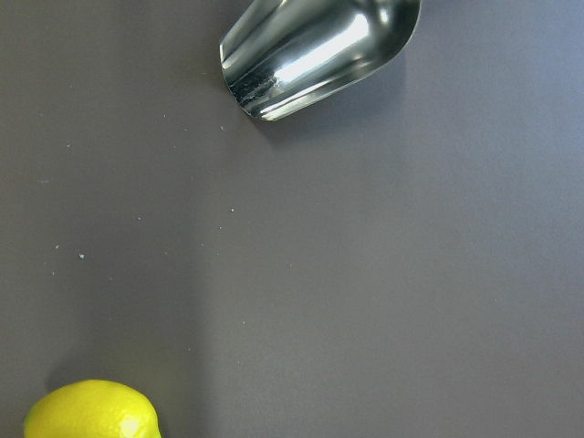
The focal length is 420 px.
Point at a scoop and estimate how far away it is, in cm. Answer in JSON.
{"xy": [310, 50], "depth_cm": 29.5}
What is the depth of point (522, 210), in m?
0.329
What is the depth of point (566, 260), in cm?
33.2
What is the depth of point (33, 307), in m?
0.317
